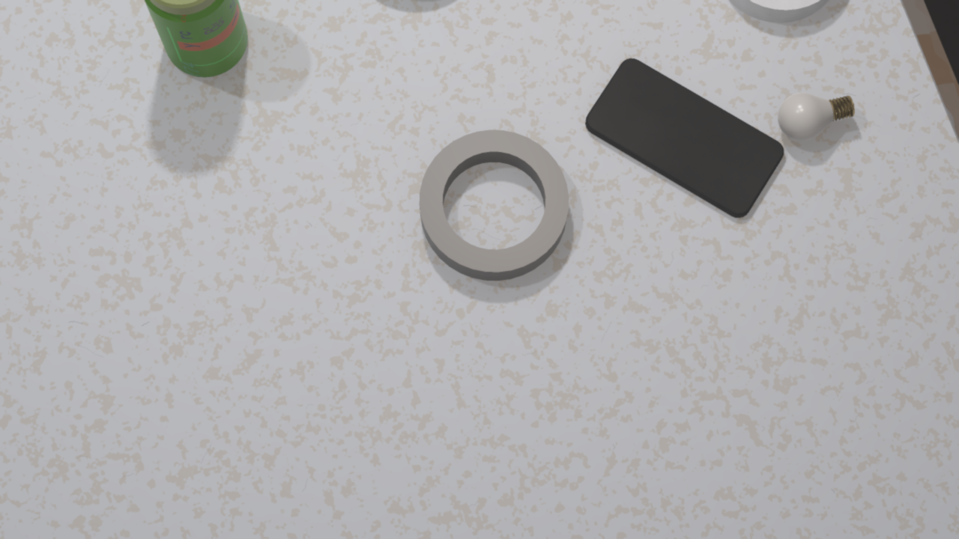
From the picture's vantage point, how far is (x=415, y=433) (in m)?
1.278

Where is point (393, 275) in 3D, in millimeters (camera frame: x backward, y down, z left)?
(-1311, 4, 64)

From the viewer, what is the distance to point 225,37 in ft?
4.257

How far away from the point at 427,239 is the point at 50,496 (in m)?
0.329

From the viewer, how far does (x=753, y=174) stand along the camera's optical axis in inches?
52.17

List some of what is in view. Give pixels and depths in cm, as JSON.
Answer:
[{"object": "phone", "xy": [685, 138], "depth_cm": 133.3}, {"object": "bulb", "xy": [811, 114], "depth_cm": 130.9}]

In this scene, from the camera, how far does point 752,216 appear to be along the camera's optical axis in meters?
1.325

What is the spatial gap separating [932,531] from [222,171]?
1.912ft

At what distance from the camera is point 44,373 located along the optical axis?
50.75 inches

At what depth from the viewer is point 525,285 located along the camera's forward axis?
1.309 meters

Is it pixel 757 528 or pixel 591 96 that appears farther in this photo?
pixel 591 96

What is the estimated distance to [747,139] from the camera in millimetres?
1333

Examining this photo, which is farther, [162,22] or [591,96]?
[591,96]

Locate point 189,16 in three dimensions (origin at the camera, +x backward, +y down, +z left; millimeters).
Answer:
(-1245, -179, 204)

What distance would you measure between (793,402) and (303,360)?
359 millimetres

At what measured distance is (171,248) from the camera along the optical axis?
4.316 feet

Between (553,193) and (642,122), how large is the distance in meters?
0.094
